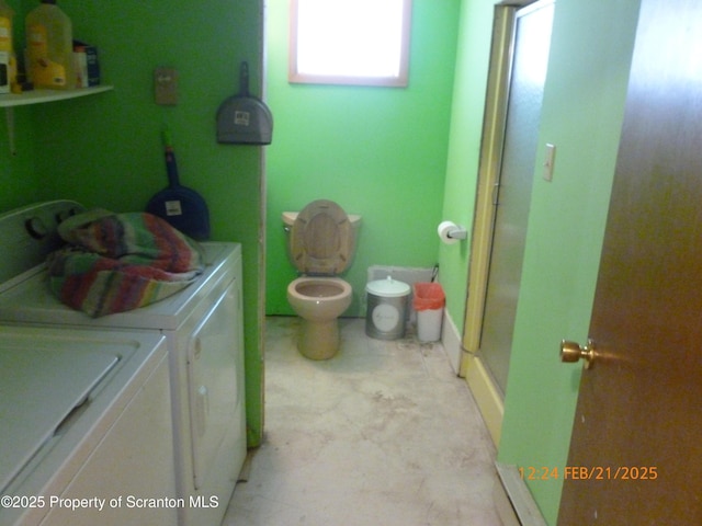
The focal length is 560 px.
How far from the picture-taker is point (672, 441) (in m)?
0.81

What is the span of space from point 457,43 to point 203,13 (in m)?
1.85

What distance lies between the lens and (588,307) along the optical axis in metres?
1.46

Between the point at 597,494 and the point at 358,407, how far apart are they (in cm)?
172

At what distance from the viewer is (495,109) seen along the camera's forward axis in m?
2.68

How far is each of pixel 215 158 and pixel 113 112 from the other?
1.26ft

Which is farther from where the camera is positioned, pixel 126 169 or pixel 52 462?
pixel 126 169

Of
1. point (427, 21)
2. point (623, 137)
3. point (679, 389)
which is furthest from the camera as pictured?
point (427, 21)

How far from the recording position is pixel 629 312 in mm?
1004

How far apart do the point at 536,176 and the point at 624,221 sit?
87 centimetres

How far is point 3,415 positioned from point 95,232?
0.74 metres

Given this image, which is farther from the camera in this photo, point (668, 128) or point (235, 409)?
point (235, 409)

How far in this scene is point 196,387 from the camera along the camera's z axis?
1.57m

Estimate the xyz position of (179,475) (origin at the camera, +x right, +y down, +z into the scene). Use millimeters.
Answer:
(-452, 559, 1478)

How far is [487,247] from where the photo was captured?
279 centimetres

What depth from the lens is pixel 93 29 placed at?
6.27 ft

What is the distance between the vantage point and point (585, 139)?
60.4 inches

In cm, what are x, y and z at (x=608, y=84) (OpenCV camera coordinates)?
(65, -45, 141)

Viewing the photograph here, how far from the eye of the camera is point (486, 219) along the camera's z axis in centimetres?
280

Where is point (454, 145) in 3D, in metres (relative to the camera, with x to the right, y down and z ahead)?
(0.62, -0.70, 3.34)

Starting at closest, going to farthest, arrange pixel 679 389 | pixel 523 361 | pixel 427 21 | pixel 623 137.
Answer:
pixel 679 389 < pixel 623 137 < pixel 523 361 < pixel 427 21

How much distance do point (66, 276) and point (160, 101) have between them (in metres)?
0.78

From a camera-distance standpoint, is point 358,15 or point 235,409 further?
point 358,15
